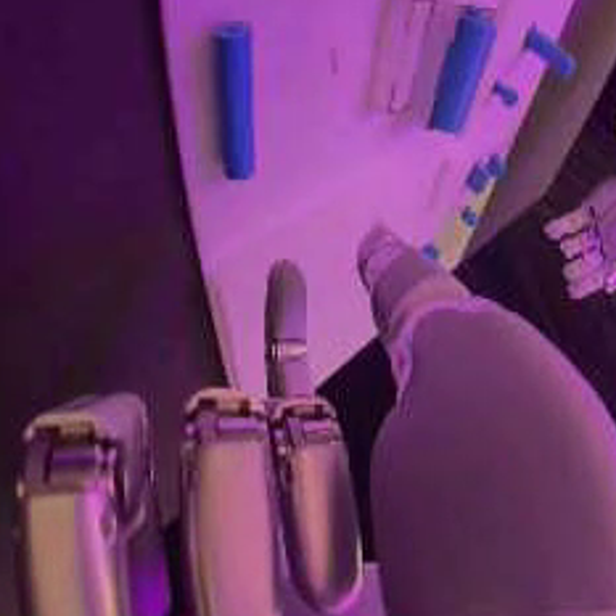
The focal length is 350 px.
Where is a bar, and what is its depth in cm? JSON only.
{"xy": [233, 96], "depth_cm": 11.0}
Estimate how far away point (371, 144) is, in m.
0.210
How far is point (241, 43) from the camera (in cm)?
9.8
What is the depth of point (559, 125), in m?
0.502
